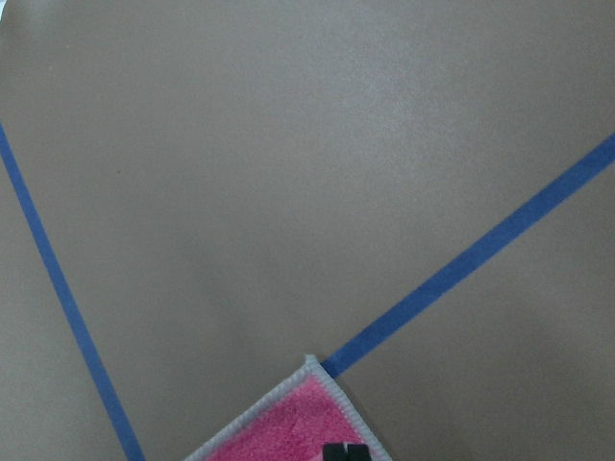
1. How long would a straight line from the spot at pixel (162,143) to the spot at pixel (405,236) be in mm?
174 mm
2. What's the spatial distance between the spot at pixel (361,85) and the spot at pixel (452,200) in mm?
87 mm
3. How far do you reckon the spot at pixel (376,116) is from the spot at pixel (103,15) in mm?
247 mm
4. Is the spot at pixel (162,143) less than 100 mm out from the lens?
No
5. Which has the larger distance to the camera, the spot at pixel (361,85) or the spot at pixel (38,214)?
The spot at pixel (38,214)
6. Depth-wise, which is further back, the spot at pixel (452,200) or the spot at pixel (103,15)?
The spot at pixel (103,15)
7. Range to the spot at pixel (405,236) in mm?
227 mm
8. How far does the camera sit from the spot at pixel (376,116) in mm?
250 mm
